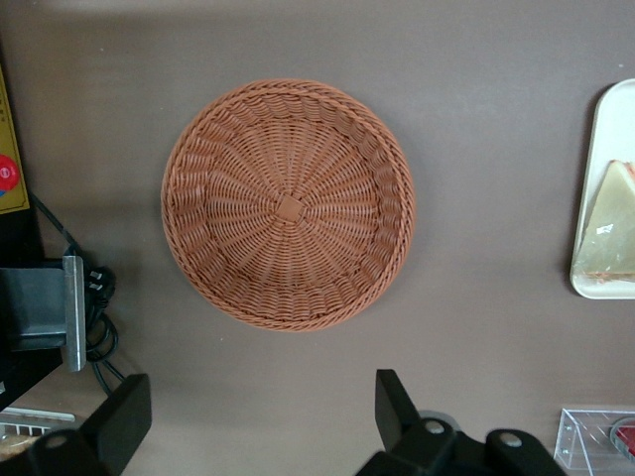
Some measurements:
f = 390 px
the woven basket at <288, 195> width across: 11.4 inches.
